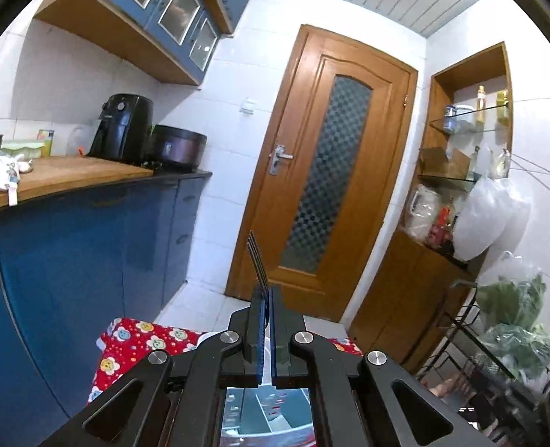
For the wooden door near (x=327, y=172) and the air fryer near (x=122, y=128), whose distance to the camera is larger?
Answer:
the wooden door
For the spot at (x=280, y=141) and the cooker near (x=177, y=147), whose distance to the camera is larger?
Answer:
the spot at (x=280, y=141)
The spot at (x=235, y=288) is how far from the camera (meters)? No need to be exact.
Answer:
~1.54 meters
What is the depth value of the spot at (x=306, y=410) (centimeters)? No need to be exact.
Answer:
~22 centimeters
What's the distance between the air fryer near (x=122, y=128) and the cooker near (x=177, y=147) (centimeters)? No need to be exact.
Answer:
~37 centimeters
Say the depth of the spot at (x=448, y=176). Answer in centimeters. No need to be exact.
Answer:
~92 centimeters
